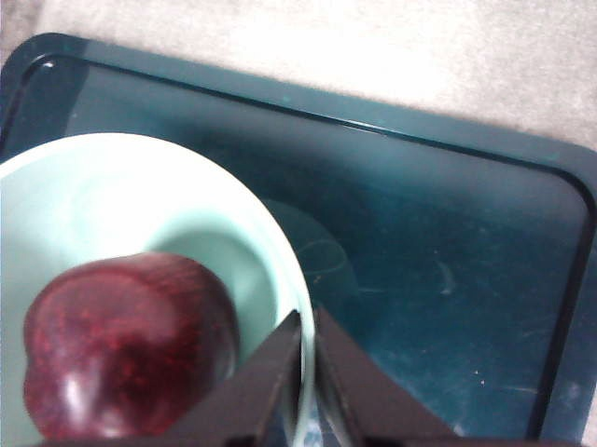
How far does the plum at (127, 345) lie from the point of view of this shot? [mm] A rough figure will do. Approximately 106 mm.
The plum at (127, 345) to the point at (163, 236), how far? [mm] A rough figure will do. Approximately 45 mm.
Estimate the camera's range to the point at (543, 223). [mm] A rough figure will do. Approximately 144 mm.
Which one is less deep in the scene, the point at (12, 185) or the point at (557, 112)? The point at (12, 185).
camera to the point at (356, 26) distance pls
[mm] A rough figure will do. Approximately 170 mm.
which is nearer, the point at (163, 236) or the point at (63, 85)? The point at (163, 236).
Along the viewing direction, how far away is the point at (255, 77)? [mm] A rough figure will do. Approximately 170 mm.
